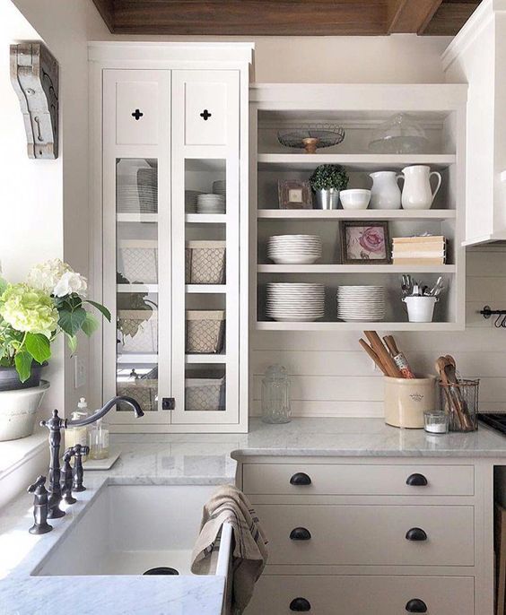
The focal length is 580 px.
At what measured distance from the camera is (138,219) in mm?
2365

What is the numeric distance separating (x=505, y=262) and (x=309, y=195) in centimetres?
98

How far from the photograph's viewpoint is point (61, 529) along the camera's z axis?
4.76 feet

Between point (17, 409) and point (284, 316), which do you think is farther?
point (284, 316)

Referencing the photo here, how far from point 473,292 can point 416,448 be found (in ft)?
2.96

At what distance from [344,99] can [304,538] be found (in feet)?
5.85

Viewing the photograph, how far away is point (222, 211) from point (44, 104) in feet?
2.62

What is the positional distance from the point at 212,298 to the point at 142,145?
689 mm

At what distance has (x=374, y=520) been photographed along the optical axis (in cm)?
217

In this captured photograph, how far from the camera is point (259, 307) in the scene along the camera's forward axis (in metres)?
2.62

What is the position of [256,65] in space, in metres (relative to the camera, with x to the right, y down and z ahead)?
(0.01, -1.15, 2.74)

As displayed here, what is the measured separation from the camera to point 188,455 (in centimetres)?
210

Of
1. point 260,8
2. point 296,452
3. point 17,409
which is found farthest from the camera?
point 260,8

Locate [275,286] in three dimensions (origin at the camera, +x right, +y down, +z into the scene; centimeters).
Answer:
(10, -9, 248)

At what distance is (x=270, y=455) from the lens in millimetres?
2172

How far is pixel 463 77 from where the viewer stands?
8.10 ft

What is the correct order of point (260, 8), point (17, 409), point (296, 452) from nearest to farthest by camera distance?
1. point (17, 409)
2. point (296, 452)
3. point (260, 8)

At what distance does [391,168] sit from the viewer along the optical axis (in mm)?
2617

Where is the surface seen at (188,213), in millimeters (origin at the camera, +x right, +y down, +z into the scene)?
(-263, -385, 2363)

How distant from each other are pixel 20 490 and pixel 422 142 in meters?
2.07

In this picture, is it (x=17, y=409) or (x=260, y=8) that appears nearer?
(x=17, y=409)

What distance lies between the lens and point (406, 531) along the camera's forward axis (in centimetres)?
217

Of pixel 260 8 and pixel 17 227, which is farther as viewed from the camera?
pixel 260 8
